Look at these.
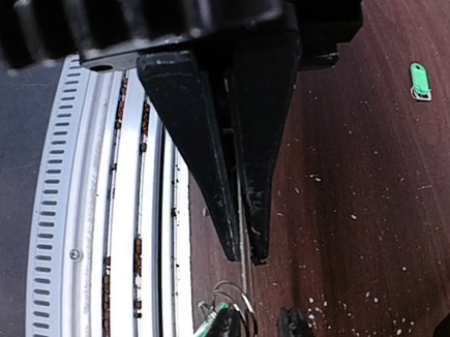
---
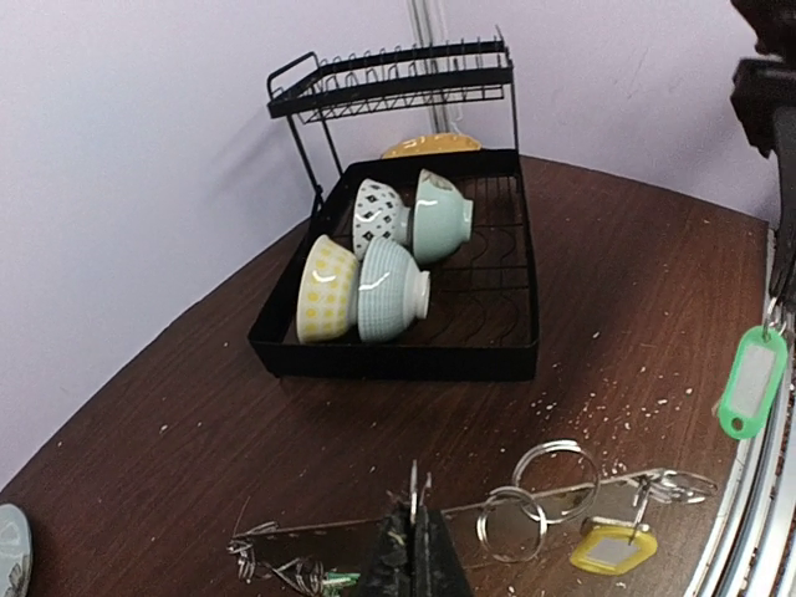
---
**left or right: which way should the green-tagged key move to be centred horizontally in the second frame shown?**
left

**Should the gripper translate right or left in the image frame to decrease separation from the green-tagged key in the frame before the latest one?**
right

